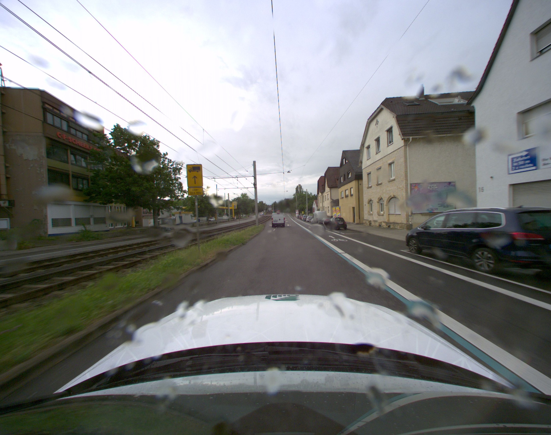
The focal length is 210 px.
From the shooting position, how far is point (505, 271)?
5.41m

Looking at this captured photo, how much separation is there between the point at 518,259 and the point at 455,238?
162 centimetres

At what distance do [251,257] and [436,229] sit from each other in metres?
6.65

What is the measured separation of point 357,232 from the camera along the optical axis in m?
19.3

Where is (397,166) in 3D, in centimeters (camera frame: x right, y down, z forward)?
(1077, -444, 1872)

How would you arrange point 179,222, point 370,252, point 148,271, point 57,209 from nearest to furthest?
point 148,271, point 370,252, point 57,209, point 179,222

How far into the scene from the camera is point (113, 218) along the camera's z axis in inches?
1605

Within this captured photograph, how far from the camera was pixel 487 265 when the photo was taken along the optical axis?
5.39 metres

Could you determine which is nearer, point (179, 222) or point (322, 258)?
point (322, 258)

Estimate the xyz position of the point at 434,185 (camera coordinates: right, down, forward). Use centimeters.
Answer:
(1306, -255, 1734)

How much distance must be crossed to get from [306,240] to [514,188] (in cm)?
1011

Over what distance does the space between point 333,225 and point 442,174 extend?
1153cm

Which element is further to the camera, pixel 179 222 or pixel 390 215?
pixel 179 222

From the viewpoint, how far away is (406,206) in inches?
694

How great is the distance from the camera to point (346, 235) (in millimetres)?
16643

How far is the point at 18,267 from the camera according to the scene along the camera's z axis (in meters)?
7.78

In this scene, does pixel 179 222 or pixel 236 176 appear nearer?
pixel 236 176

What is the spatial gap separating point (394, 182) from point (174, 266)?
19936mm

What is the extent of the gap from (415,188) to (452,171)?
132 inches

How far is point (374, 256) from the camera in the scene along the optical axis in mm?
7902

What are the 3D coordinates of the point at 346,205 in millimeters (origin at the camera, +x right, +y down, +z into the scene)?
(11765, -1858, 36193)

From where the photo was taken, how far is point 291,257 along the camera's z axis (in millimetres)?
7835

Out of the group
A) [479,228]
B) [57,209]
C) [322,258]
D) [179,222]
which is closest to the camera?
[479,228]
